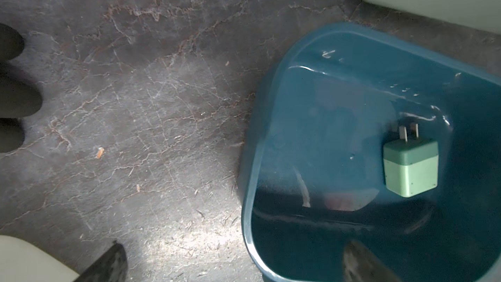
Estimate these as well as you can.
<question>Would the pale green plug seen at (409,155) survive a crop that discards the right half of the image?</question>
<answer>No.</answer>
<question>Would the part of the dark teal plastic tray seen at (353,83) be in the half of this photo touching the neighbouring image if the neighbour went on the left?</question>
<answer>No.</answer>
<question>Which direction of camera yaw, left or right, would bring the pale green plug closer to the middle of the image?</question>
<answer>Right.</answer>
